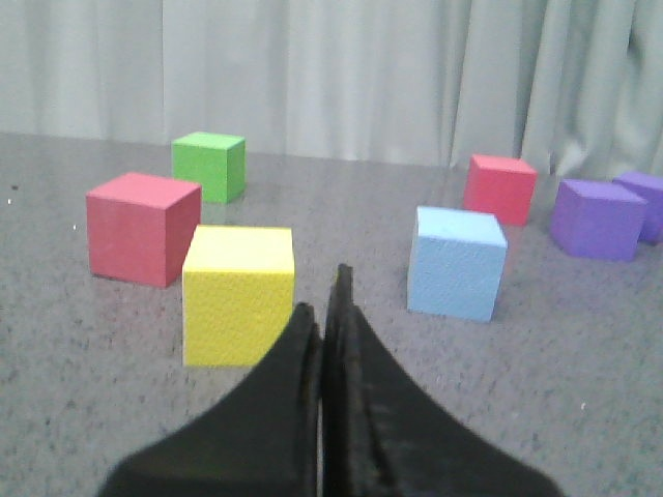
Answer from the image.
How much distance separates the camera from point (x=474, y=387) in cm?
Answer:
29.3
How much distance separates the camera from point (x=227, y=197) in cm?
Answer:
55.0
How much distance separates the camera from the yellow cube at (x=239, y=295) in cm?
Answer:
27.7
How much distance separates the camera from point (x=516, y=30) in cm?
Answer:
72.6
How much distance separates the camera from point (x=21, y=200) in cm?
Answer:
51.2
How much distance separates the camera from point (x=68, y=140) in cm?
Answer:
76.4
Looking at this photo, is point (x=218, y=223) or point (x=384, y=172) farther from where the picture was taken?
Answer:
point (x=384, y=172)
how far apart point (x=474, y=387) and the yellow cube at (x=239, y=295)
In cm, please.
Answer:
14.4
